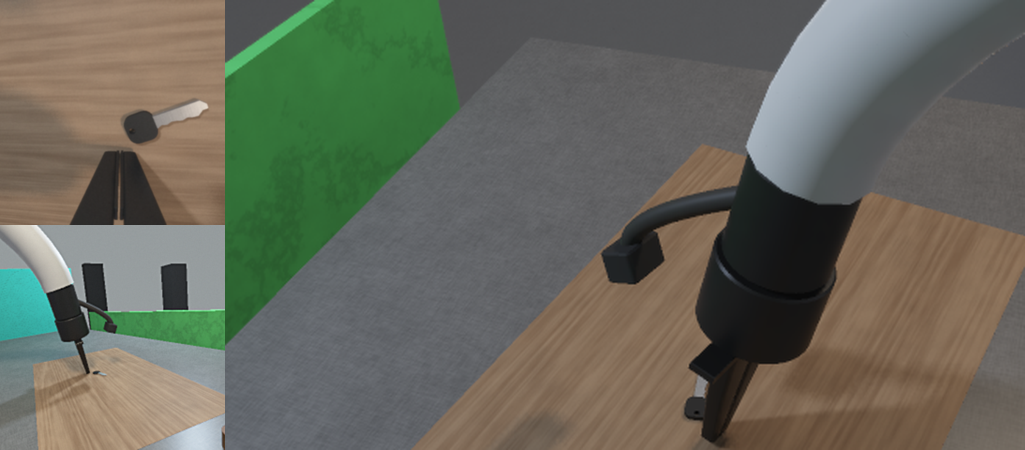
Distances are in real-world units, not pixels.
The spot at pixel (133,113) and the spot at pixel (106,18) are 5.5 cm apart.
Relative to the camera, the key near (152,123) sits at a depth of 10.8 cm.
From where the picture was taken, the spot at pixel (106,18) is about 9.7 cm away.
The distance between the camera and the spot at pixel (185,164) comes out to 11.7 cm.
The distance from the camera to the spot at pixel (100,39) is 10.1 cm.
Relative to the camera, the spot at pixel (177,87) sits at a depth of 10.2 cm.
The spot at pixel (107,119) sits 11.6 cm from the camera.
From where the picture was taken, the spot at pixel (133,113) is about 11.2 cm away.
